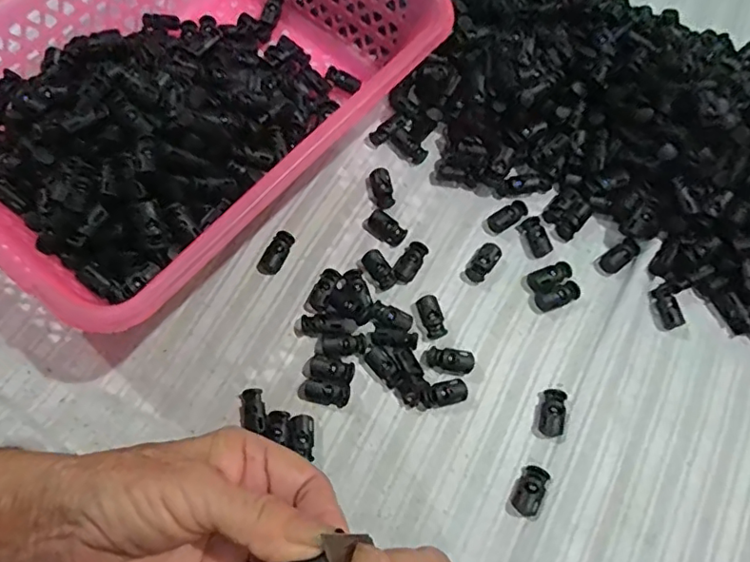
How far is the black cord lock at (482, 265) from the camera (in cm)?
35.7
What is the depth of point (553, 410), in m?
0.322
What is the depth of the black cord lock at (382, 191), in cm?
37.2
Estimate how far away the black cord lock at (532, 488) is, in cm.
31.2
